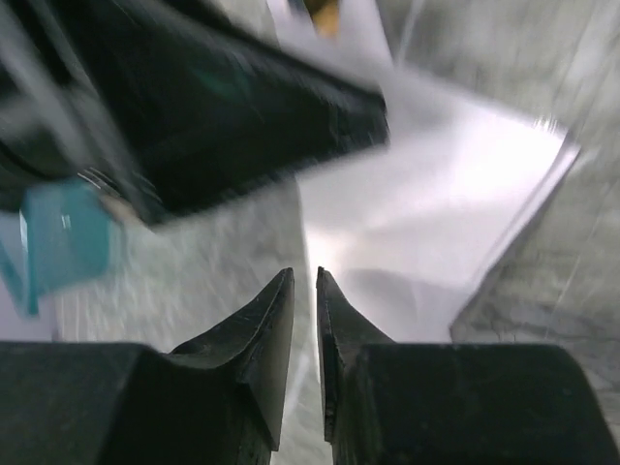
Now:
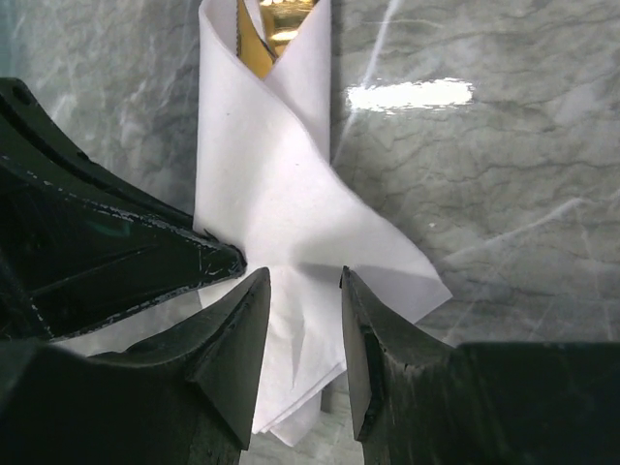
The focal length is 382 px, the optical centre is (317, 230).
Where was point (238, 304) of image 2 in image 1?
on the gripper
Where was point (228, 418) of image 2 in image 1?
on the gripper
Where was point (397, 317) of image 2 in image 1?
on the gripper
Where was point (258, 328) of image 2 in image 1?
on the gripper
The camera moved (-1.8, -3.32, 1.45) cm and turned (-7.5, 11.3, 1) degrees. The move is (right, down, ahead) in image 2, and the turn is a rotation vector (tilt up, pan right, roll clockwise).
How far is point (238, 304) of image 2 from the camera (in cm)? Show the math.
Match in image 1: it moves with the camera, so can't triangulate
Depth by eye ~ 10.6 cm
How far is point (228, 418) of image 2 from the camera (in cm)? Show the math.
Match in image 1: it moves with the camera, so can't triangulate
Depth by eye ~ 8.8 cm
